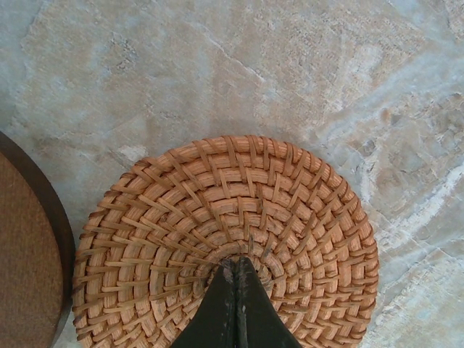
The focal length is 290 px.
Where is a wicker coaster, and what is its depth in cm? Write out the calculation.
Location: (214, 199)
Opposite edges: (80, 242), (374, 241)
Size in the image = √((374 - 80)² + (242 - 241)²) = 294 px
Actual size ≈ 10.1 cm
Distance = focal length × actual size / size in the image = 290 × 10.1 / 294 = 10.0 cm
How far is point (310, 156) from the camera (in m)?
0.10
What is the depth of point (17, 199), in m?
0.08
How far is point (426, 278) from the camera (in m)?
0.12
